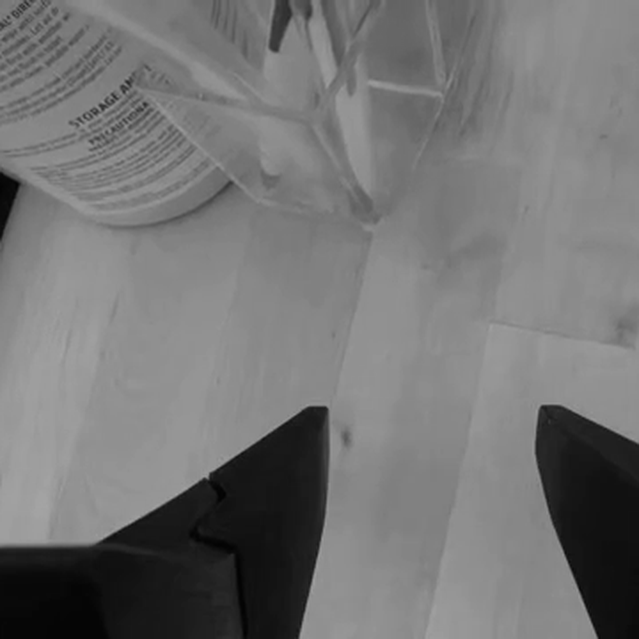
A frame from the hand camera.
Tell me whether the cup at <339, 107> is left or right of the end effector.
left
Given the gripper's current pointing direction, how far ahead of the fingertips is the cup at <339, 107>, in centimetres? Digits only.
6.9
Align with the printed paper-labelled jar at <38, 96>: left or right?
left
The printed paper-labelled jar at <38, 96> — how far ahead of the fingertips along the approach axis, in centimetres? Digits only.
6.1
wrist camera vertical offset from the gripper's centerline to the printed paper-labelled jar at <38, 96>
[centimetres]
6.1 up
